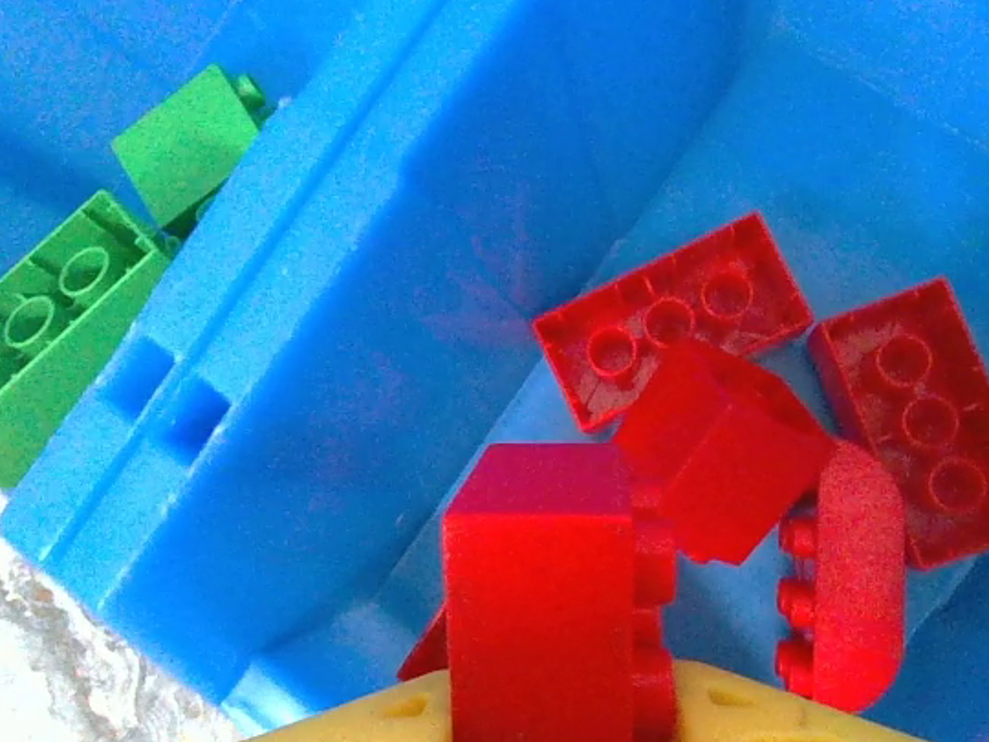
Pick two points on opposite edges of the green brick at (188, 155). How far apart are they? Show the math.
Real span ≈ 4.3 cm
Edge pixels: (139, 195), (261, 98)
Span in the image = √((261 − 139)² + (195 − 98)²) = 156 px
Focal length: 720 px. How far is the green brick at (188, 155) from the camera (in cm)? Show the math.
Distance = focal length × real span ÷ span in the image = 720 × 4.3 ÷ 156 = 19.8 cm
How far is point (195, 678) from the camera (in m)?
0.14
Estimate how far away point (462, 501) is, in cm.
7.3
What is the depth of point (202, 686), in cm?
14.3
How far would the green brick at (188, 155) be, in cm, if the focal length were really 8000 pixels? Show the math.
Distance = focal length × real span ÷ span in the image = 8000 × 4.3 ÷ 156 = 220.5 cm
